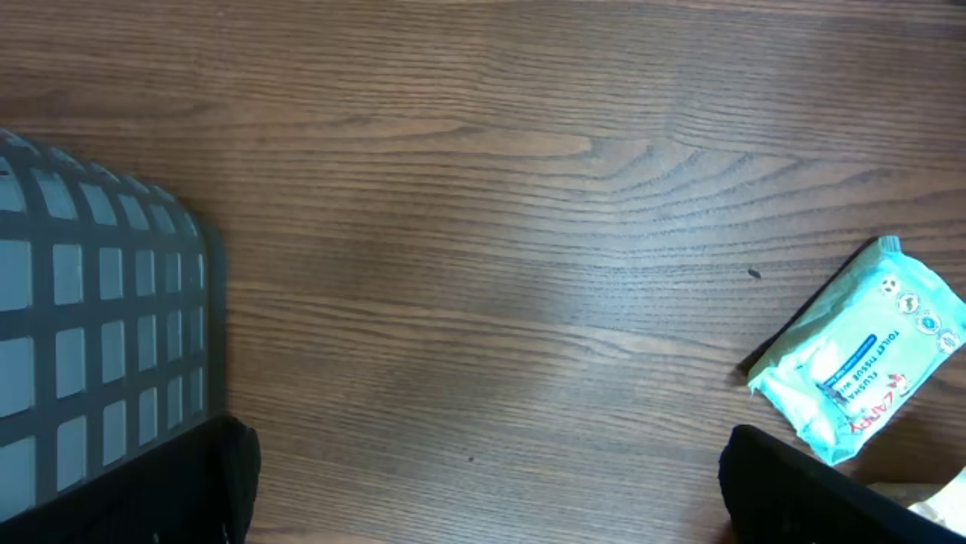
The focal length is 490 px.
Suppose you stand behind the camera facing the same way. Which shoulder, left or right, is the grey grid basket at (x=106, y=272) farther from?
right
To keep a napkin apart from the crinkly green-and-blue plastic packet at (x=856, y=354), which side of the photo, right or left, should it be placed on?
left
